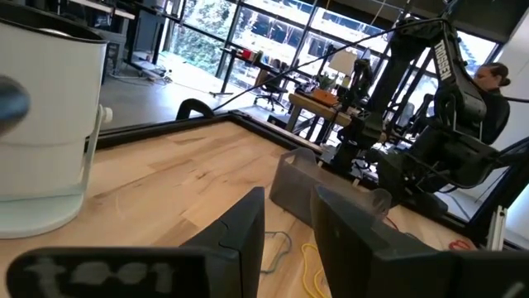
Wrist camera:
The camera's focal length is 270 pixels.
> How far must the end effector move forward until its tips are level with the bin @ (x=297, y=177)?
Roughly 12.1 in
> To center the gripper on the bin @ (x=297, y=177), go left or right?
Right
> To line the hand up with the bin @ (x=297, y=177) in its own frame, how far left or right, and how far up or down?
1.6 in right; 5.4 in down
